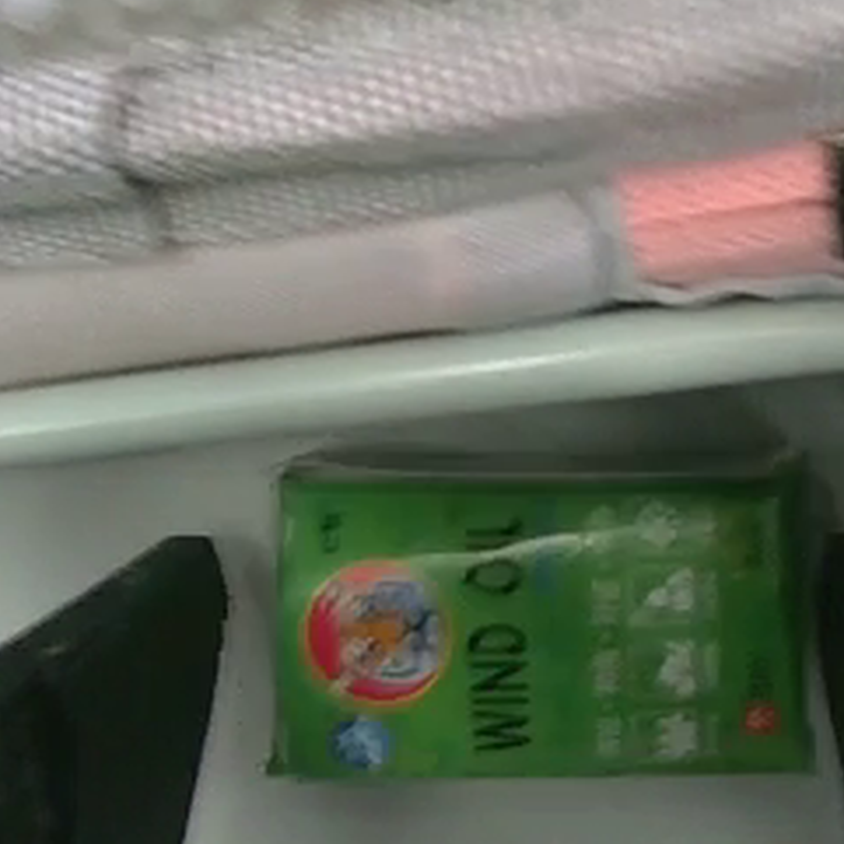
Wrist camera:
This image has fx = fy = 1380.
Q: Let me know the length of the green box seen at x=551, y=621. Reply in plain English.
A: I'd put the green box seen at x=551, y=621 at 0.052 meters.
Q: The green box seen at x=551, y=621 width? Reply in plain English.
A: The green box seen at x=551, y=621: about 0.031 meters.
